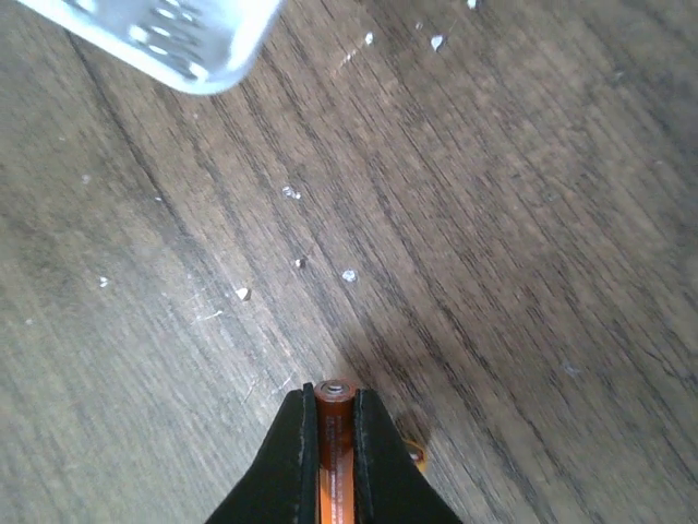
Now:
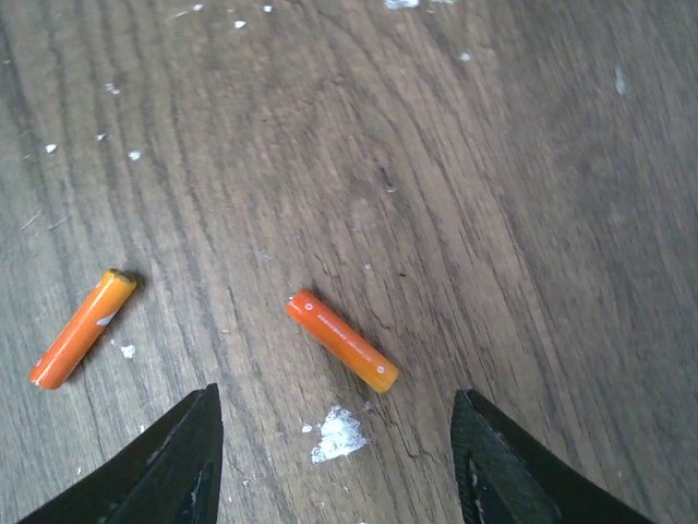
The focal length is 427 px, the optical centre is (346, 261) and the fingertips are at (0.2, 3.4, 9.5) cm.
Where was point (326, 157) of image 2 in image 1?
[628, 205]
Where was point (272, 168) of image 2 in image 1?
[547, 243]
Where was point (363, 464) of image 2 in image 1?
out of view
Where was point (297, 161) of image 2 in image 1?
[583, 222]
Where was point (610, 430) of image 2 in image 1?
out of view
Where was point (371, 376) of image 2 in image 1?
out of view
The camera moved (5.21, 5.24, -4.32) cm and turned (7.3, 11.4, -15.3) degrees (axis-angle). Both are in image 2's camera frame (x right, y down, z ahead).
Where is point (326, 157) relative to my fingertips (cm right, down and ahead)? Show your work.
Match in image 1: (628, 205)
Lens distortion: small
With the camera's turn undone = (628, 205) rotated by (-7.3, -11.4, 15.3) degrees = (517, 320)
Disparity in x = 517 - 326 = 191 px
Pixels from centre = 517 - 346 = 171 px
Depth = (focal length * move right - pixels from centre * move ahead) / disparity = (427 * 5.21 - 171 * (-4.32)) / 191 = (2224.67 - (-738.72)) / 191 = 2963.39 / 191 = 15.5 cm
Right of the camera = (x - centre x) * depth / focal length = (326 - 346) * 15.5 / 427 = -0.7 cm
Down from the camera = (y - centre y) * depth / focal length = (157 - 261) * 15.5 / 427 = -3.8 cm
From the fingertips = (right, down, depth) - fingertips = (-0.7, -3.8, 15.5) - (0.2, 3.4, 9.5) = (-0.9, -7.2, 6.0) cm
Between the fingers? no
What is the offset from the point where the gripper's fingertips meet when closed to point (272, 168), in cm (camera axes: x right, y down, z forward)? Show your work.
Match in image 1: (547, 243)
Lens distortion: small
With the camera's turn undone = (547, 243) rotated by (-7.3, -11.4, 15.3) degrees = (444, 336)
Disparity in x = 444 - 272 = 172 px
Pixels from centre = 444 - 346 = 98 px
Depth = (focal length * move right - pixels from centre * move ahead) / disparity = (427 * 5.21 - 98 * (-4.32)) / 172 = (2224.67 - (-423.36)) / 172 = 2648.03 / 172 = 15.4 cm
Right of the camera = (x - centre x) * depth / focal length = (272 - 346) * 15.4 / 427 = -2.7 cm
Down from the camera = (y - centre y) * depth / focal length = (168 - 261) * 15.4 / 427 = -3.4 cm
From the fingertips = (right, down, depth) - fingertips = (-2.7, -3.4, 15.4) - (0.2, 3.4, 9.5) = (-2.9, -6.8, 5.9) cm
Between the fingers? no
